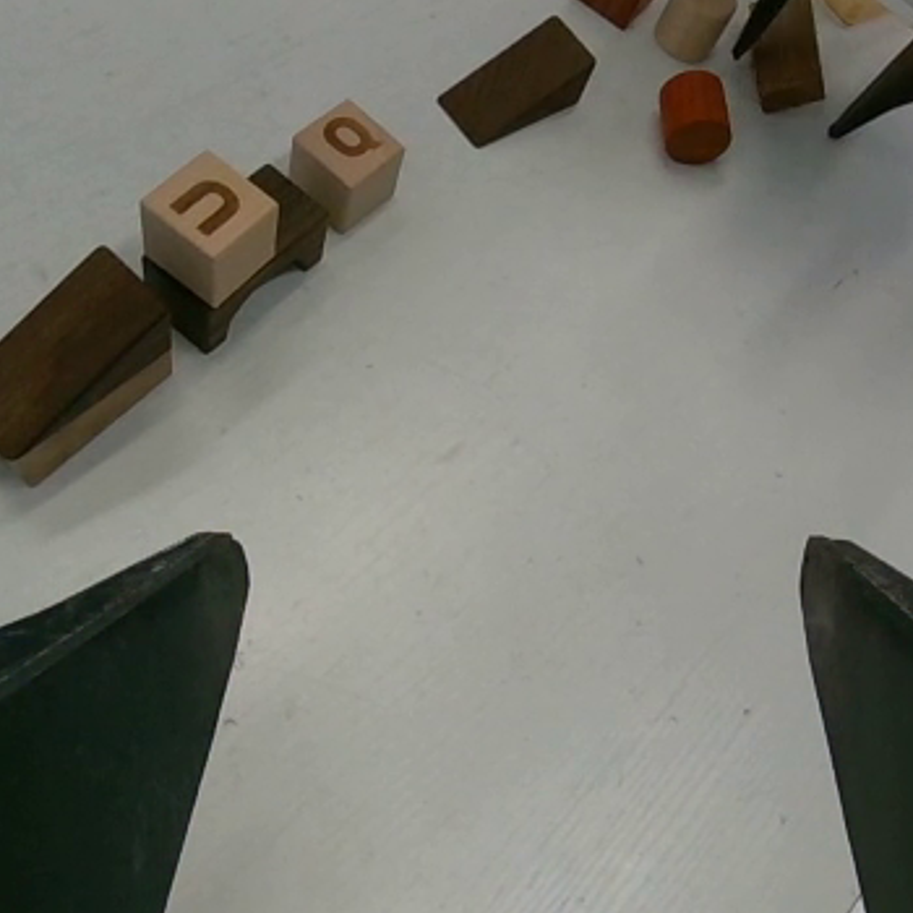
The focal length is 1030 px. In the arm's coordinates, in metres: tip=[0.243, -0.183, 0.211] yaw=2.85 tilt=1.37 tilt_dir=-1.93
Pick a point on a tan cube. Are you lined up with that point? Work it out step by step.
Tan cube: at (212, 225)
Spot straight below the gripper: (350, 778)
Gap right in the picture ≈ -0.064 m
Gap up in the picture ≈ 0.149 m
Picture right, in the arm's axes = (cos(yaw), sin(yaw)) = (cos(2.85), sin(2.85)) = (-0.958, 0.287)
Picture up, in the arm's axes = (-sin(yaw), cos(yaw)) = (-0.287, -0.958)
Move = gap right × picture right + gap up × picture up = -0.064 × (-0.958, 0.287) + 0.149 × (-0.287, -0.958) = (0.019, -0.161) m
New position = tip + move = (0.243, -0.183) + (0.019, -0.161) = (0.262, -0.344) m
Distance to move = √(0.019² + (-0.161)²) = 0.162 m
Lined up (within 0.02 m)? 0.162 ≥ 0.02, so no
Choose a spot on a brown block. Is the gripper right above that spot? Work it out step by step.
Brown block: at (536, 82)
Spot straight below the gripper: (350, 778)
Gap right in the picture ≈ 0.048 m
Gap up in the picture ≈ 0.283 m
Picture right, in the arm's axes = (cos(yaw), sin(yaw)) = (cos(2.85), sin(2.85)) = (-0.958, 0.287)
Picture up, in the arm's axes = (-sin(yaw), cos(yaw)) = (-0.287, -0.958)
Move = gap right × picture right + gap up × picture up = 0.048 × (-0.958, 0.287) + 0.283 × (-0.287, -0.958) = (-0.127, -0.257) m
New position = tip + move = (0.243, -0.183) + (-0.127, -0.257) = (0.116, -0.440) m
Distance to move = √((-0.127)² + (-0.257)²) = 0.287 m
Lined up (within 0.02 m)? 0.287 ≥ 0.02, so no
